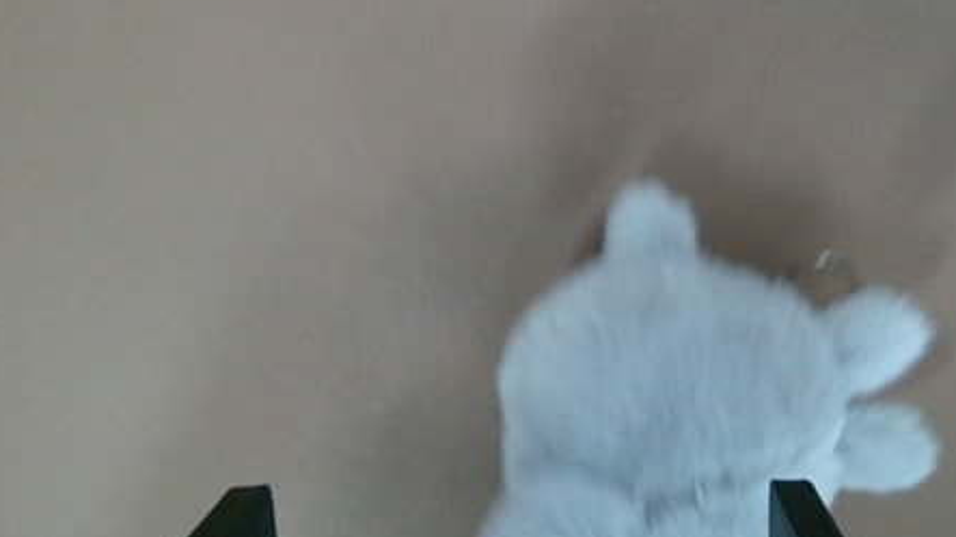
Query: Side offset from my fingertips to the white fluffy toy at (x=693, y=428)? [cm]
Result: Lining my fingers up with the white fluffy toy at (x=693, y=428) takes a sideways move of 3.8 cm to the right.
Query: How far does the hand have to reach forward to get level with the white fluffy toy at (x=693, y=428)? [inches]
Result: The approach depth from the fingertips to the white fluffy toy at (x=693, y=428) is about 1.2 in.
